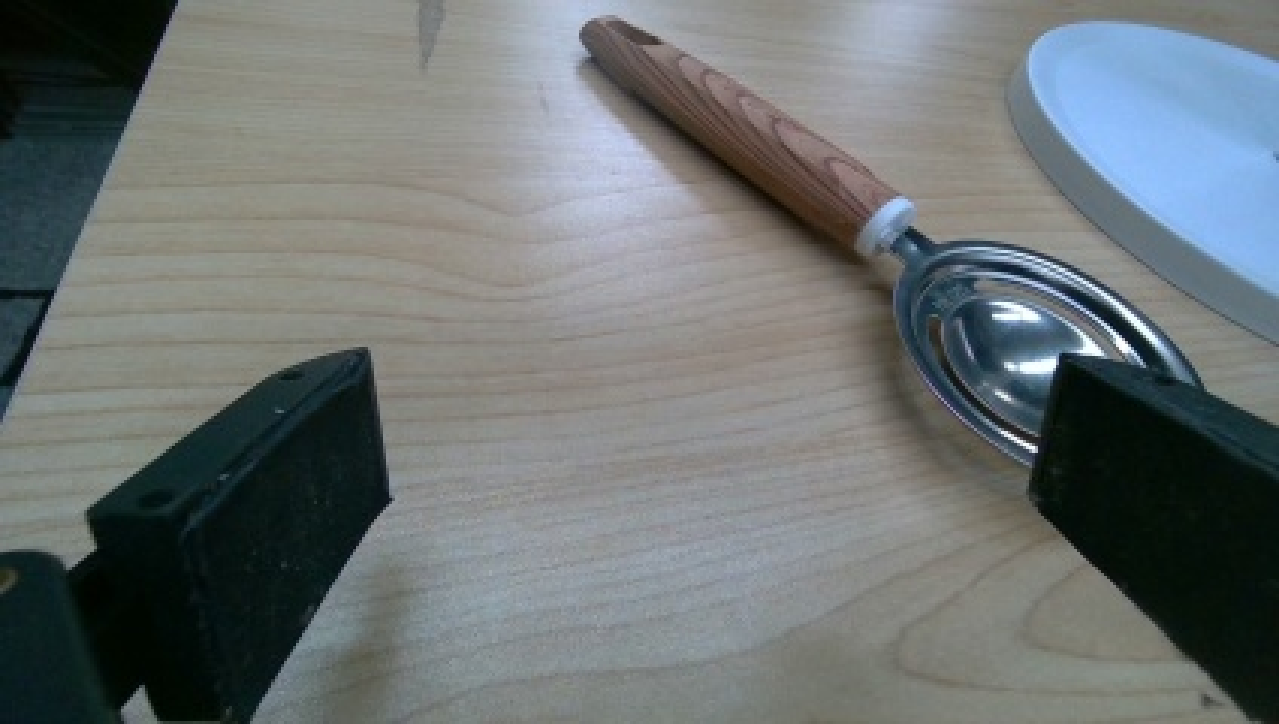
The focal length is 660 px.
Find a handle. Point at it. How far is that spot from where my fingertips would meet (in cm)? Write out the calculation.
Where the fingertips would meet: at (698, 373), depth ≈ 11.2 cm
Handle: at (818, 182), depth ≈ 16.8 cm
Ahead = object depth - fingertip depth = 16.8 - 11.2 = 5.6 cm
Right of the fingertips ≈ 3.6 cm
Down from the fingertips ≈ -4.8 cm
Straight-line distance = sqrt(ahead^2 + right^2 + down^2) = sqrt(5.6^2 + 3.6^2 + (-4.8)^2) = 8.2 cm
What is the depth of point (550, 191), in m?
0.172
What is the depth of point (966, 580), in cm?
12.4
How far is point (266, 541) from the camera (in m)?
0.063
